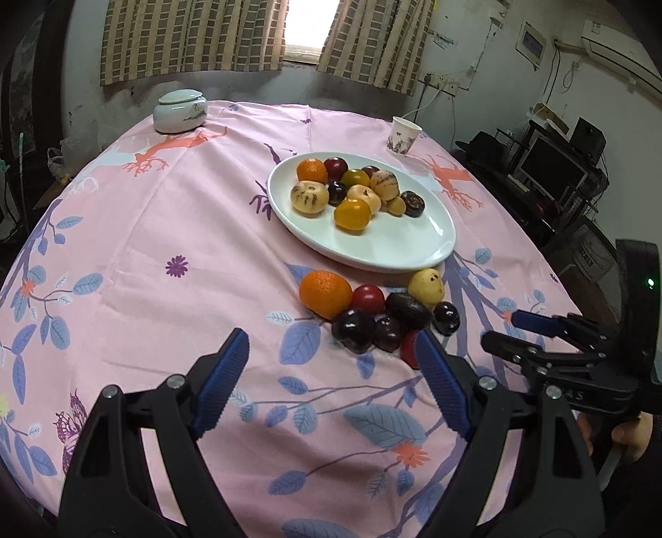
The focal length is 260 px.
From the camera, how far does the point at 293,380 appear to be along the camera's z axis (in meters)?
0.175

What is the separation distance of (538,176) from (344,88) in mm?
1225

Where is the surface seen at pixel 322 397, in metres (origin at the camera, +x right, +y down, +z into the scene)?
(-0.006, 0.100, 0.169)

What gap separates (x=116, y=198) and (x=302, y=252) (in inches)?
11.32

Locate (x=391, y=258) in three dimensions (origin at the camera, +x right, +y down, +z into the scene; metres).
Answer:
(0.069, -0.004, 0.287)

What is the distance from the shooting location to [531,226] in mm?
842

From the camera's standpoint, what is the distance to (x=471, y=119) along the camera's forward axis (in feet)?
3.831

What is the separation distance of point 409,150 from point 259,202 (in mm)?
450

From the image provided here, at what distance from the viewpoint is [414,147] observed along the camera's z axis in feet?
1.987

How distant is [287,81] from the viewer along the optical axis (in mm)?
947

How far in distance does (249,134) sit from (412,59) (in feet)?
2.987

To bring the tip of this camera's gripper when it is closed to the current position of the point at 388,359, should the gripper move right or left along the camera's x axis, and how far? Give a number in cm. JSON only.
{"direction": "right", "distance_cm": 4.8}

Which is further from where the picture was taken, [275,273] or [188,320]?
[275,273]

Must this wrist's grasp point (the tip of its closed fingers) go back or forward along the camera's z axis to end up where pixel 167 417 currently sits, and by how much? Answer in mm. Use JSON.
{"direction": "back", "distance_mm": 77}

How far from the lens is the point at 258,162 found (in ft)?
1.286

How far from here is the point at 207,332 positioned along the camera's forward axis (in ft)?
0.605

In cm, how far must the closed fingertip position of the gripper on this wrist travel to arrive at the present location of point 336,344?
8.3

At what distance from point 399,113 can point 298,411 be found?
1.374 metres

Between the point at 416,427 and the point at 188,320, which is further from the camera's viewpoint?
the point at 188,320

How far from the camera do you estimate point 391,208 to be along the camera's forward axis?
341mm

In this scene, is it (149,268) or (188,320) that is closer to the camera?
(188,320)

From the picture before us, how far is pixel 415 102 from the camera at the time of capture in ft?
3.579

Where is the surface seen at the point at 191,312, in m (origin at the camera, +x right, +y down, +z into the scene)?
(-0.120, 0.043, 0.192)

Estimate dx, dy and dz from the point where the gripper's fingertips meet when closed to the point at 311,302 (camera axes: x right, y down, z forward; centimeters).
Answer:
(-1.5, -0.3, 6.9)

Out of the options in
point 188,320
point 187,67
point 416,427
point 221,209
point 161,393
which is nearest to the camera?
point 161,393

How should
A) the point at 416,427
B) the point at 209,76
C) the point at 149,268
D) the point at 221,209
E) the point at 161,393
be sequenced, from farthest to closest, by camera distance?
1. the point at 209,76
2. the point at 221,209
3. the point at 149,268
4. the point at 416,427
5. the point at 161,393

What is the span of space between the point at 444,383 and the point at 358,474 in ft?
0.360
